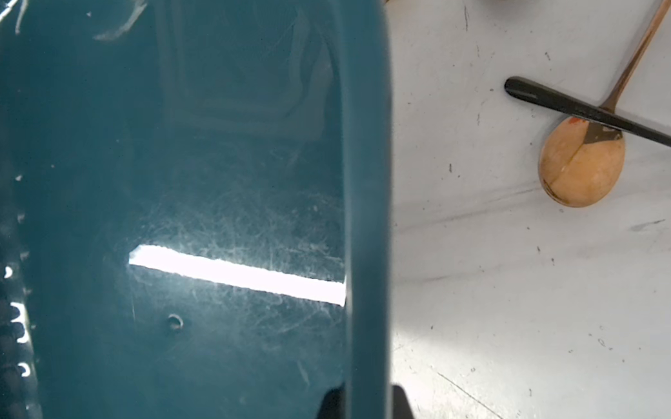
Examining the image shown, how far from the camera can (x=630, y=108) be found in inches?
8.60

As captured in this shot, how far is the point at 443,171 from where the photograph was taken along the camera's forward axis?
261mm

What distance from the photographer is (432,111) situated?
261mm

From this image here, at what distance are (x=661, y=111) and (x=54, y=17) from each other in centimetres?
26.7

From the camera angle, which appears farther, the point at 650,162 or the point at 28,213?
the point at 650,162

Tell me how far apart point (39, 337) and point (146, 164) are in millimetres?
82

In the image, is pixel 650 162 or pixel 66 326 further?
pixel 650 162

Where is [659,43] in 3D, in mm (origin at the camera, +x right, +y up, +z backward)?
(172, 82, -211)

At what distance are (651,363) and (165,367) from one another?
0.23 m

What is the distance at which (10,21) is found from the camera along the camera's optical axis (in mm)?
132

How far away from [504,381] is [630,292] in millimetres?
84

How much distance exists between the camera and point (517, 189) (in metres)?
0.24

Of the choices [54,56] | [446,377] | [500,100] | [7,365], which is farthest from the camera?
[446,377]

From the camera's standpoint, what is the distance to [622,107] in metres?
0.22

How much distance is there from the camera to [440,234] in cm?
26.5

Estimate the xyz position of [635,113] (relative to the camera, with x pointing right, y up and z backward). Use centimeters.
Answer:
(16.1, 4.8, -21.8)

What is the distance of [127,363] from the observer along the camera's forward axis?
0.16 m

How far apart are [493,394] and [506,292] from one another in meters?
0.06

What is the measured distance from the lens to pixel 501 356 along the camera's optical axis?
0.26 m

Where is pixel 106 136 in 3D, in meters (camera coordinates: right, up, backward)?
(-0.068, 0.021, -0.134)

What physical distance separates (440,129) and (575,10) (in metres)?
0.10

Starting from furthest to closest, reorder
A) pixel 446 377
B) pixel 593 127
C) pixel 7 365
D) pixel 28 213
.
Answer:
1. pixel 446 377
2. pixel 593 127
3. pixel 7 365
4. pixel 28 213

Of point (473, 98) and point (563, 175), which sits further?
point (473, 98)
